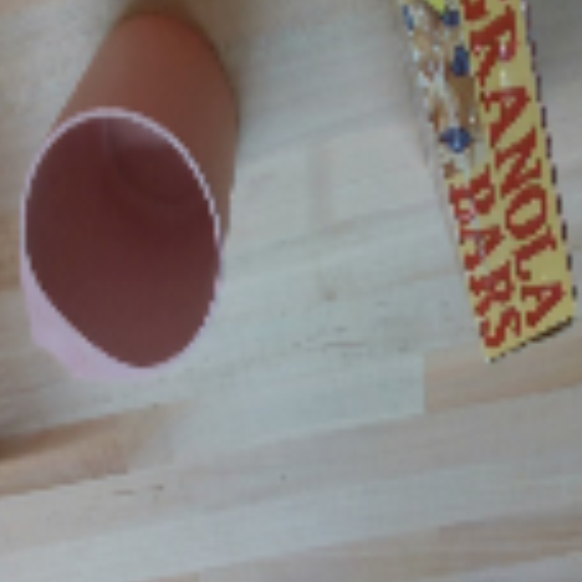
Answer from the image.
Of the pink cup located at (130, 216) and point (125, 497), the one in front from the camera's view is the pink cup located at (130, 216).
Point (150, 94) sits 25 centimetres from the camera.
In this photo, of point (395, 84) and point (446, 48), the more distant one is point (395, 84).
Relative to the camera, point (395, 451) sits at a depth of 41 centimetres.
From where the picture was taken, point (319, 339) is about 38 centimetres away.
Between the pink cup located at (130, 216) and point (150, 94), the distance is 9 centimetres.
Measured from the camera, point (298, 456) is 41 centimetres away.
